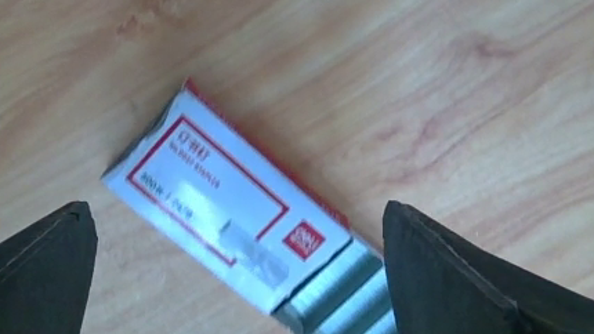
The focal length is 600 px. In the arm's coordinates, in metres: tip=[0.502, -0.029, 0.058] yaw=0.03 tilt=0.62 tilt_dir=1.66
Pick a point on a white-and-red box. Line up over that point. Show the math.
White-and-red box: at (218, 182)
Spot straight below the gripper: (224, 183)
Offset right in the image ≈ -0.002 m
Offset up in the image ≈ 0.000 m
Image right, in the arm's axes = (cos(yaw), sin(yaw)) = (cos(0.03), sin(0.03)) = (1.000, 0.030)
Image up, in the arm's axes = (-sin(yaw), cos(yaw)) = (-0.030, 1.000)
Move = offset right × image right + offset up × image up = -0.002 × (1.000, 0.030) + 0.000 × (-0.030, 1.000) = (-0.002, 0.000) m
Goal = tip + move = (0.502, -0.029) + (-0.002, 0.000) = (0.500, -0.029) m
Length of the move = √((-0.002)² + 0.000²) = 0.002 m
Lined up to begin with (within 0.02 m)? 0.002 < 0.02, so yes
